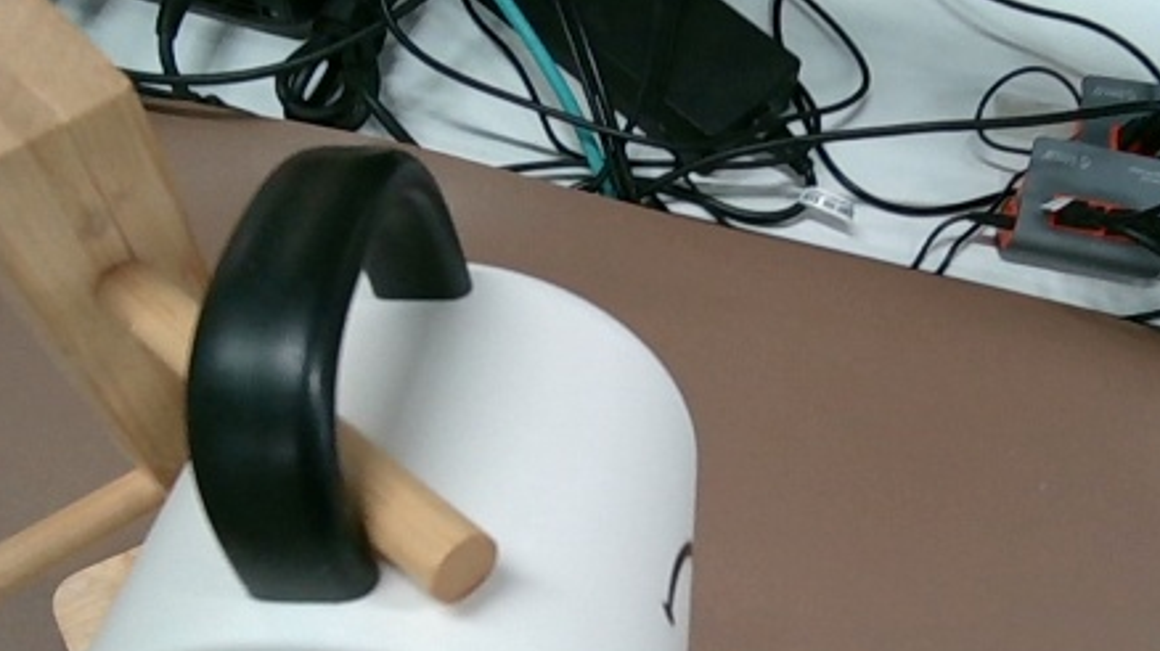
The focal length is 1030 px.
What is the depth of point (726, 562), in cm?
47.6
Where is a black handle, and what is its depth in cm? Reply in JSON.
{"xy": [340, 213], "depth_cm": 12.6}
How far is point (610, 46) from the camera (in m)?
0.546
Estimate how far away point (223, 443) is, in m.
0.115
